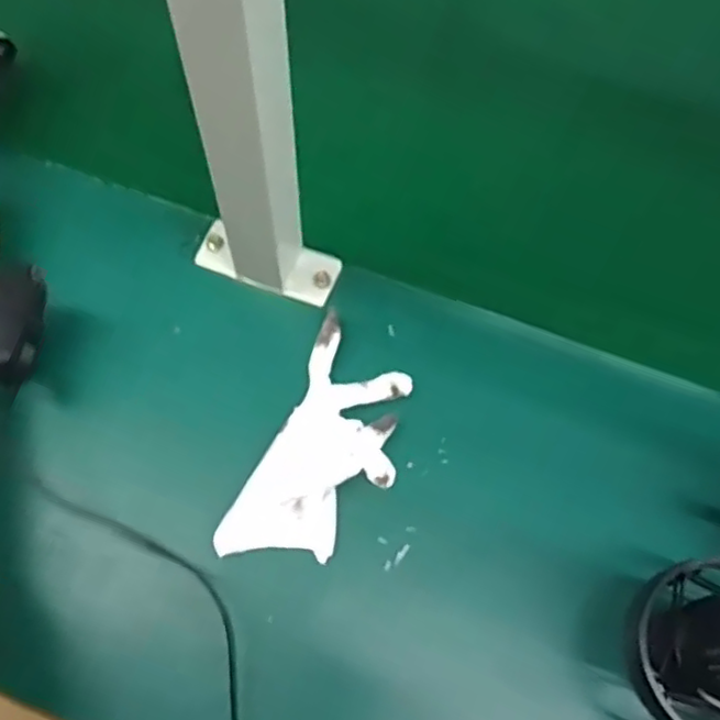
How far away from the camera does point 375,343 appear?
1.585 feet

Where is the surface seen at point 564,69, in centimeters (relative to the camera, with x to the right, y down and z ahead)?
(24.0, -33.7, 88.9)

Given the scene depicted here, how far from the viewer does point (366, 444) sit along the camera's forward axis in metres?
0.443

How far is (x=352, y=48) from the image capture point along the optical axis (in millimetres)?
934

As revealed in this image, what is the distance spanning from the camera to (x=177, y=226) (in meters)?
0.517

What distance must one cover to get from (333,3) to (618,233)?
44.4 centimetres

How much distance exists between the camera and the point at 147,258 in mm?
500

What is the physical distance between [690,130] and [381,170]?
378 millimetres

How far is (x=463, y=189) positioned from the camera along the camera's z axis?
974 millimetres

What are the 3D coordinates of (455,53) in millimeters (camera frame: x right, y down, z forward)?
(115, -372, 921)

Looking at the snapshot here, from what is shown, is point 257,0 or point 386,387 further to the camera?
point 386,387

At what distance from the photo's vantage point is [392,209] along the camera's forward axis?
1.006 meters

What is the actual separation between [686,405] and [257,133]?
327 millimetres

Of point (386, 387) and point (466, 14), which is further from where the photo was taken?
point (466, 14)

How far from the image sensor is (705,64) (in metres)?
0.809

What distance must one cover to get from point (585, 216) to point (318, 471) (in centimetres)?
61.0

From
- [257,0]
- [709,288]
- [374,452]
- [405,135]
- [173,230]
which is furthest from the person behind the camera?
[405,135]

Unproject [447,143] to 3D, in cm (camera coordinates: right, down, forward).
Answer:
(11.3, -27.9, 96.8)

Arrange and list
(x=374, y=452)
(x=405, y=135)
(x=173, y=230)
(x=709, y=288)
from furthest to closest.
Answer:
(x=405, y=135) > (x=709, y=288) > (x=173, y=230) > (x=374, y=452)

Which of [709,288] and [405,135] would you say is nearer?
[709,288]

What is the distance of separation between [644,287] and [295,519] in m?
0.606

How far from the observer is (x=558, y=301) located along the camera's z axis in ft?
3.019

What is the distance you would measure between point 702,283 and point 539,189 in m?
0.233
